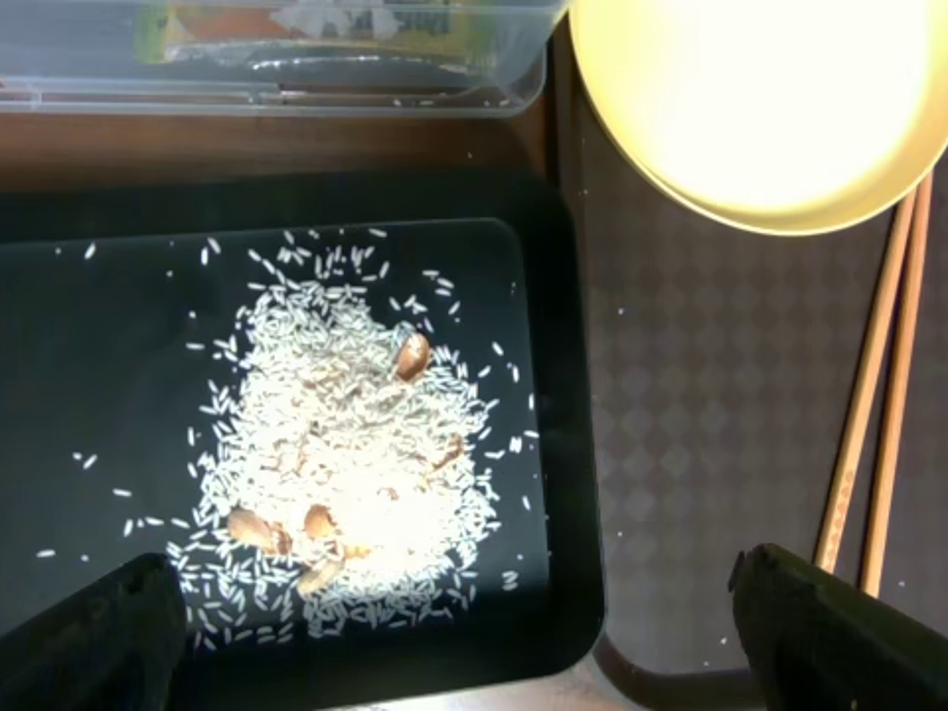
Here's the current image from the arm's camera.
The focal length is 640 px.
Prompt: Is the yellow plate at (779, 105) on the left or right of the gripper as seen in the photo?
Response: right

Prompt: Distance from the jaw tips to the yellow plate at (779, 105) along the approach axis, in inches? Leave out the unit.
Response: 9.4

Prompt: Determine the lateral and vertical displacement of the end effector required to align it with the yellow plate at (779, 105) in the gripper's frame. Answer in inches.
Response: right: 5.8 / up: 1.9

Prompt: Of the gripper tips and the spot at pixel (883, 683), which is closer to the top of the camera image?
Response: the gripper tips

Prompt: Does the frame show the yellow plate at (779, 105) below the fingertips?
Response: no

